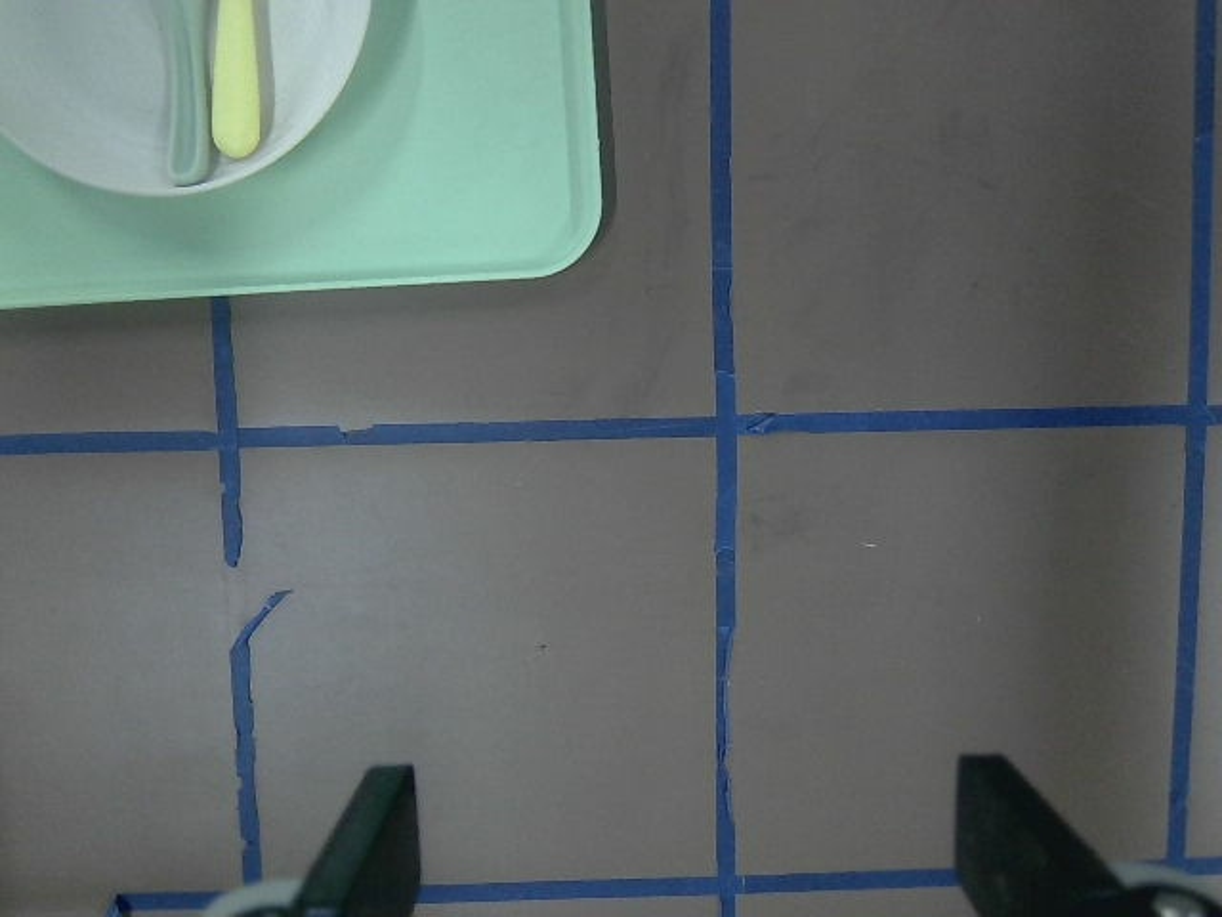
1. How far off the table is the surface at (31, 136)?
Its height is 1.8 cm.
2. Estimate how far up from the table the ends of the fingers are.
The tips are 28.4 cm up.
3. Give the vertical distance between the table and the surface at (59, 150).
Its height is 1.9 cm.
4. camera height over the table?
It's 43.8 cm up.
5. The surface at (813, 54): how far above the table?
Its height is 0.0 cm.
